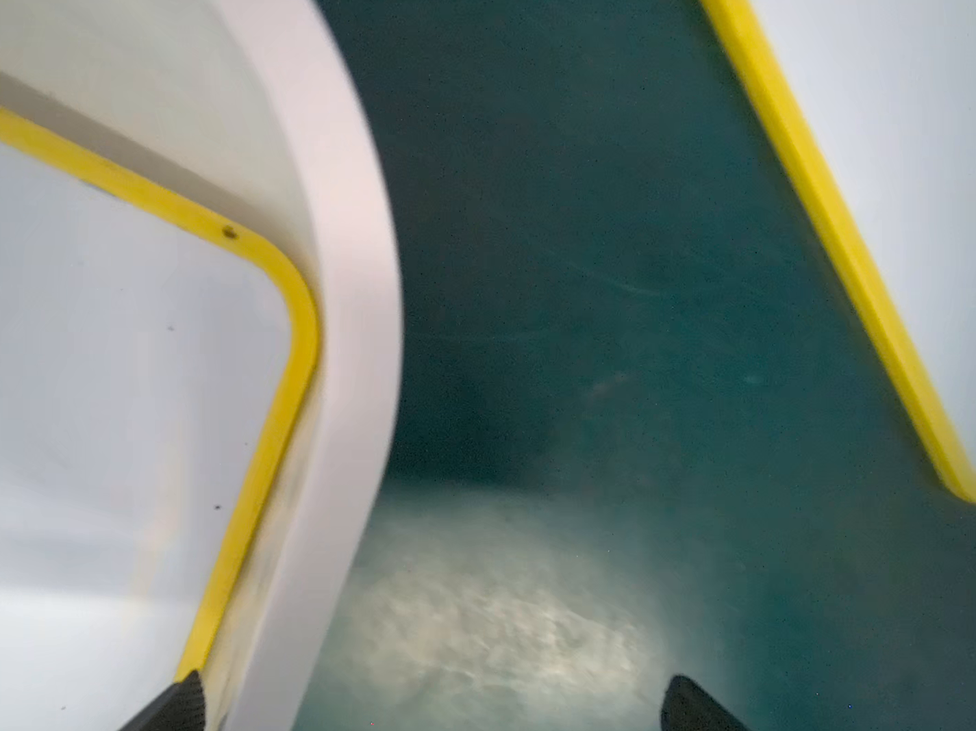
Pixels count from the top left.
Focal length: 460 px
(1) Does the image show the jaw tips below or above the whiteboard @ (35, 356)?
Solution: Below
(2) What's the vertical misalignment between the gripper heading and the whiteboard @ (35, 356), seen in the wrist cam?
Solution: Up by 2.1 inches
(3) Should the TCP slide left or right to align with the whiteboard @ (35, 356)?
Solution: Left
